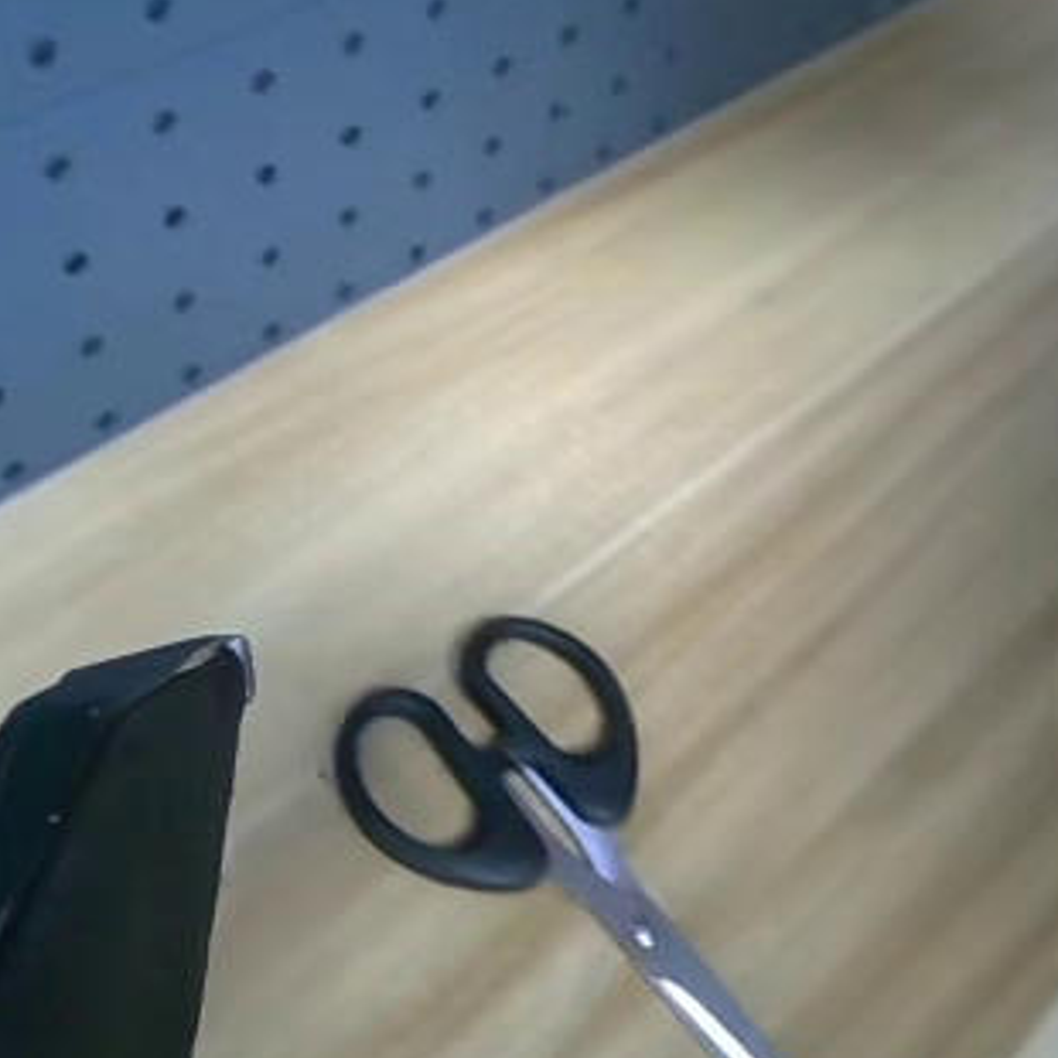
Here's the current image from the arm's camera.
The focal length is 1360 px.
How far is the handle at (x=499, y=858) to the scissors at (x=551, y=800)? Reply in plain English. Best guess: 1.9 cm.
Teleop here, how wide is the handle at (x=499, y=858) so I can set the jaws? Reply in plain English. roughly 3.1 cm
How much does the handle at (x=499, y=858) measure along its longest side? Reply in plain English. Roughly 5.3 cm.
